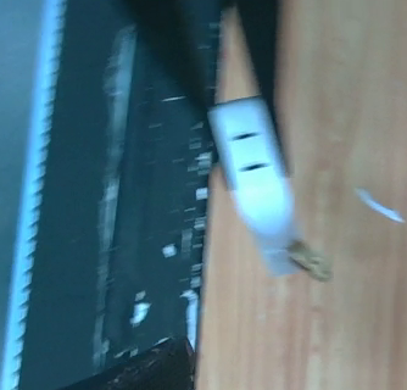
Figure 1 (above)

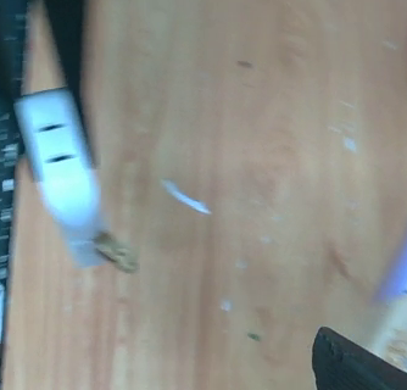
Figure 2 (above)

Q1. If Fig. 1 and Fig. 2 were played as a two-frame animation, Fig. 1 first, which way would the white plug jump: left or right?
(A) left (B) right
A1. (A) left

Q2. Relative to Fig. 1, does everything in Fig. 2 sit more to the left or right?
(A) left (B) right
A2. (A) left

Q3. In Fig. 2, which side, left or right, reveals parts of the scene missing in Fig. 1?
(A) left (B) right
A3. (B) right

